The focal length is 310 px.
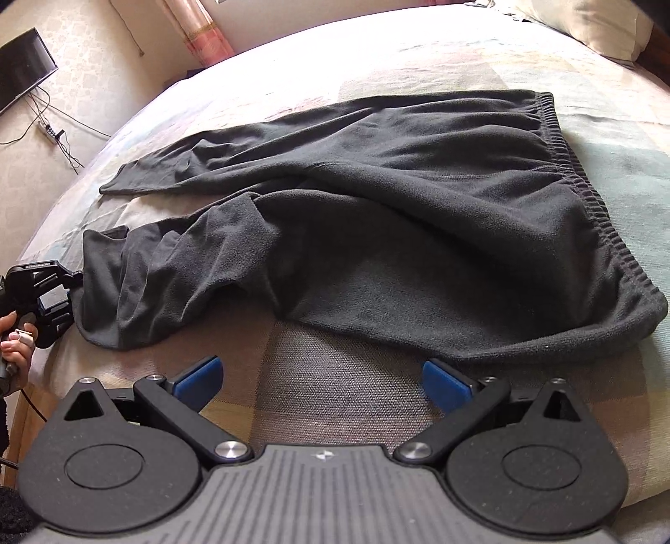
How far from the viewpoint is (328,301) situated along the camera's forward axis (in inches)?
7.86

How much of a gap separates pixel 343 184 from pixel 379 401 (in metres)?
0.152

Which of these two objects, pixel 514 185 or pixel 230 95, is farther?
pixel 230 95

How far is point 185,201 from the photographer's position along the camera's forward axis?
35.7 centimetres

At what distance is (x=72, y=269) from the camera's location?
40.9 centimetres

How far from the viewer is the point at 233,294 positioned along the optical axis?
232mm

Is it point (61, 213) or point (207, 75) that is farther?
point (207, 75)

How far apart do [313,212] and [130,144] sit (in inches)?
35.14

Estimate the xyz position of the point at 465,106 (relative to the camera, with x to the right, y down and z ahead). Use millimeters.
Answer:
(146, -189, 261)

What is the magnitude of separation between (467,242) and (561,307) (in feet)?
0.225

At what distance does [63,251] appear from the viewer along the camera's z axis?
48.8 cm

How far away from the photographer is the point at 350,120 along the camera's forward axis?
12.88 inches

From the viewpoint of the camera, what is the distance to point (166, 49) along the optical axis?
1842 mm

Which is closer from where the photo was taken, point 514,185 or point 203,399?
point 203,399

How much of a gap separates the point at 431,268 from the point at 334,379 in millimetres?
88

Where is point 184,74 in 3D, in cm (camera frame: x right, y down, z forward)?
(-122.8, -186.4, 203.7)

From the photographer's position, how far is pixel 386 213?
8.07 inches
